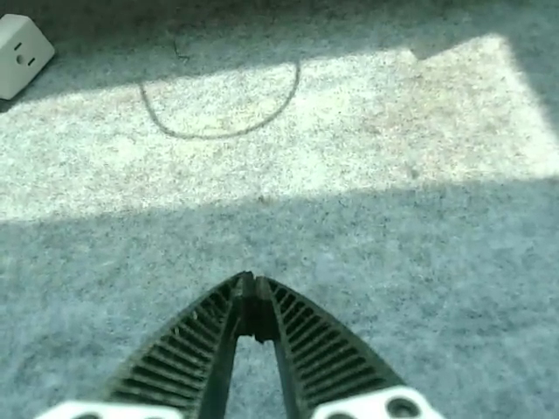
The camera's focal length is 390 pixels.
range to the spot at pixel (201, 125) ... 8.8 in
the spot at pixel (78, 113) observed depth ... 9.4 in
further back: the spot at pixel (116, 17) or the spot at pixel (415, 118) ... the spot at pixel (116, 17)
viewer distance to the spot at pixel (137, 202) ... 7.9 in
